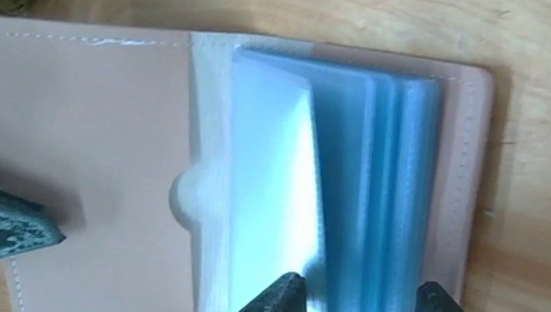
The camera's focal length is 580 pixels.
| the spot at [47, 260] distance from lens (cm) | 19.6 |
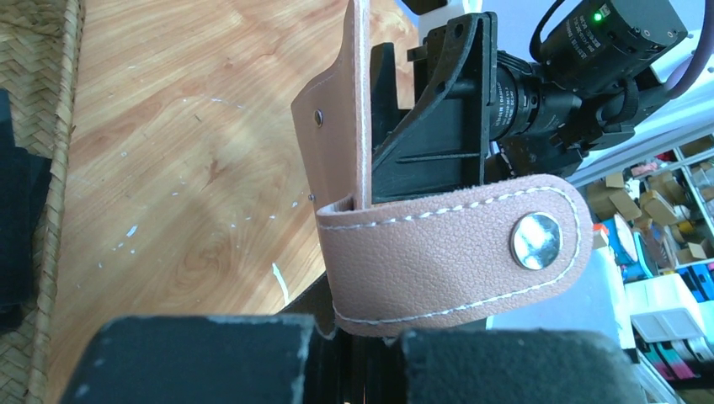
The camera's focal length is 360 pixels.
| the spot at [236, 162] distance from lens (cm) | 29.4 |
